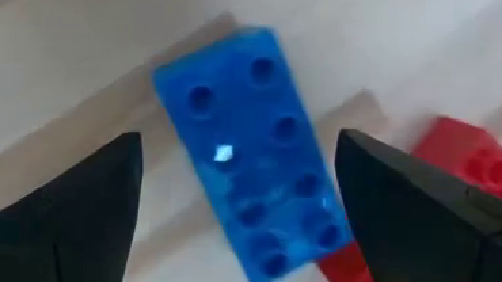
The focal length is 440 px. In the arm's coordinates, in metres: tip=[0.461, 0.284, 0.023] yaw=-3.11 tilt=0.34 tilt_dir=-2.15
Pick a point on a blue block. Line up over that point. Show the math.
Blue block: pixel (258, 168)
Spot straight below the gripper: (240, 150)
Offset right in the picture ≈ 0.004 m
Offset up in the picture ≈ -0.005 m
Picture right, in the arm's axes = (cos(yaw), sin(yaw)) = (cos(-3.11), sin(-3.11)) = (-1.000, -0.032)
Picture up, in the arm's axes = (-sin(yaw), cos(yaw)) = (0.032, -1.000)
Move = offset right × picture right + offset up × picture up = 0.004 × (-1.000, -0.032) + (-0.005) × (0.032, -1.000) = (-0.004, 0.005) m
Goal = tip + move = (0.461, 0.284) + (-0.004, 0.005) = (0.457, 0.289) m
Length of the move = √((-0.004)² + 0.005²) = 0.006 m
Lined up to begin with (within 0.02 m)? 0.006 < 0.02, so yes
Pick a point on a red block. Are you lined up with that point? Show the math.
Red block: pixel (478, 168)
Spot straight below the gripper: (240, 150)
Offset right in the picture ≈ 0.070 m
Offset up in the picture ≈ -0.009 m
Picture right, in the arm's axes = (cos(yaw), sin(yaw)) = (cos(-3.11), sin(-3.11)) = (-1.000, -0.032)
Picture up, in the arm's axes = (-sin(yaw), cos(yaw)) = (0.032, -1.000)
Move = offset right × picture right + offset up × picture up = 0.070 × (-1.000, -0.032) + (-0.009) × (0.032, -1.000) = (-0.070, 0.007) m
Goal = tip + move = (0.461, 0.284) + (-0.070, 0.007) = (0.391, 0.291) m
Length of the move = √((-0.070)² + 0.007²) = 0.070 m
Lined up (within 0.02 m)? 0.070 ≥ 0.02, so no
